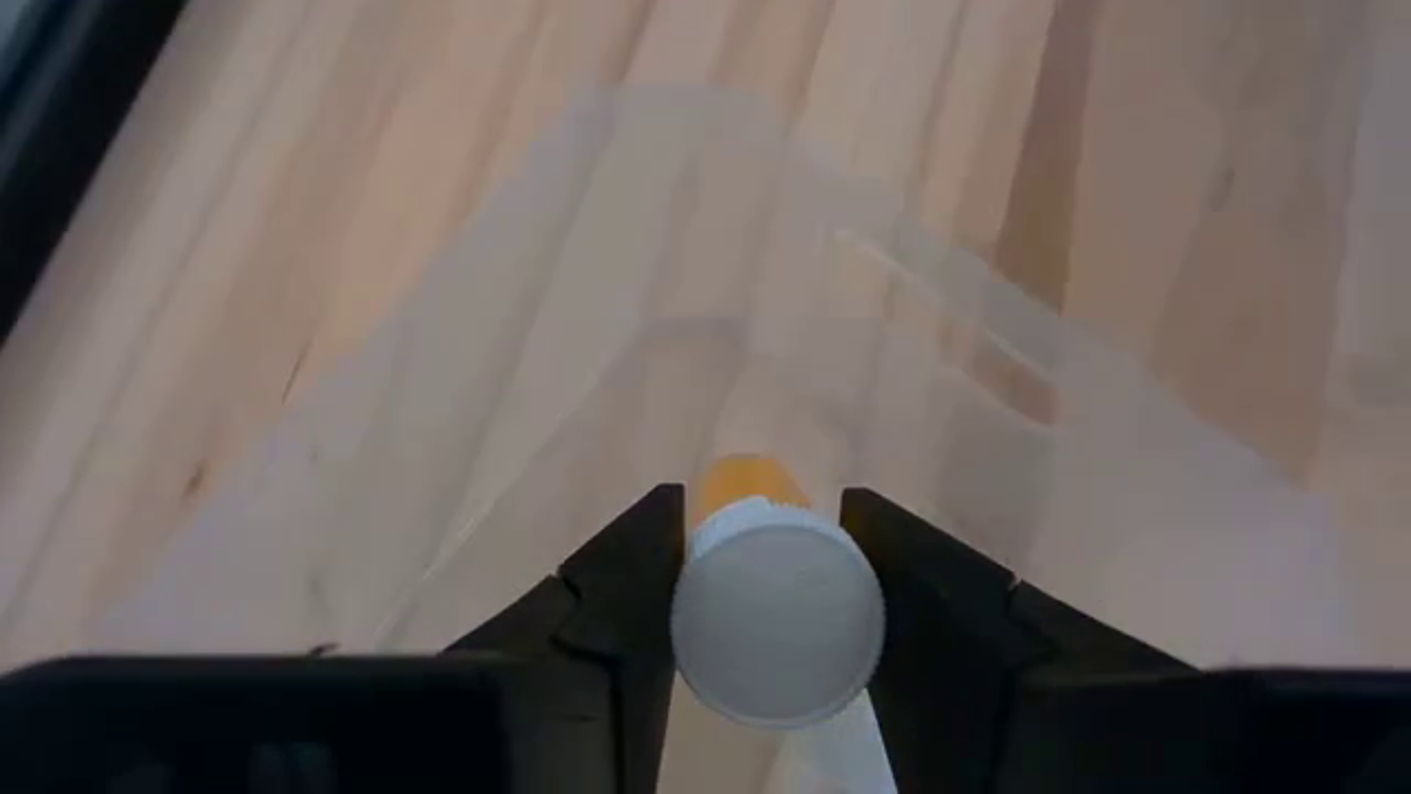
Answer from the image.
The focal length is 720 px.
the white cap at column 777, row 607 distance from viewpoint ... 8.1 cm
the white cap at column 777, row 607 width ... 2.5 cm
